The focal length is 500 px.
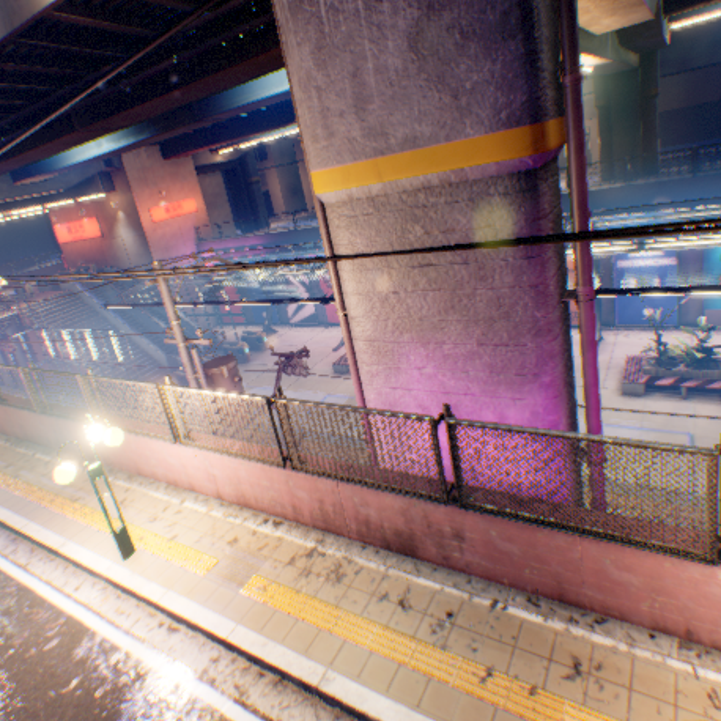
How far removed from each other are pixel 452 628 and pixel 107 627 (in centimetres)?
471

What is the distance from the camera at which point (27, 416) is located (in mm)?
12001

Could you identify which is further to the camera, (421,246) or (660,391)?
(660,391)

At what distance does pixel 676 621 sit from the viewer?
216 inches

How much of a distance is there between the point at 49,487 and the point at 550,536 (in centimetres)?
979

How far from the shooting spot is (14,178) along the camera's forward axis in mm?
27710

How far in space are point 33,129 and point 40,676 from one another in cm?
675

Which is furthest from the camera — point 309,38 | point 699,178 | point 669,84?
point 669,84

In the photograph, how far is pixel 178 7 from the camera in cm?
1037

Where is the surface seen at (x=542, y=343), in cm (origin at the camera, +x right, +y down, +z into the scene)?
(231, -25, 669)

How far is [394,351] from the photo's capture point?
779 centimetres

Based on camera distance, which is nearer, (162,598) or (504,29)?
(504,29)

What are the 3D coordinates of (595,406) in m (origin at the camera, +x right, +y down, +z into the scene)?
(3.30, 0.62, 7.53)

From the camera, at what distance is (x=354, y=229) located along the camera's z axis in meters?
7.18

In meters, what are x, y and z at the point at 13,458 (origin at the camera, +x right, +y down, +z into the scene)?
(-8.53, 2.39, 11.95)

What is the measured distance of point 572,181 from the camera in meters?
6.35

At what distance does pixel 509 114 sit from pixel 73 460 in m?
11.2

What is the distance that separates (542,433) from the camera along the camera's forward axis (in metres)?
5.26

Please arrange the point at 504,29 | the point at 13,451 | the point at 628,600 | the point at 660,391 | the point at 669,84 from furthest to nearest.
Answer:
the point at 669,84
the point at 660,391
the point at 13,451
the point at 628,600
the point at 504,29

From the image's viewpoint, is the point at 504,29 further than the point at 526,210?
No

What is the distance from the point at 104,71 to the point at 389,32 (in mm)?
11511

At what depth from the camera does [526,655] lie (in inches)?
223

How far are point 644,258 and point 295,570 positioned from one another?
2404 centimetres
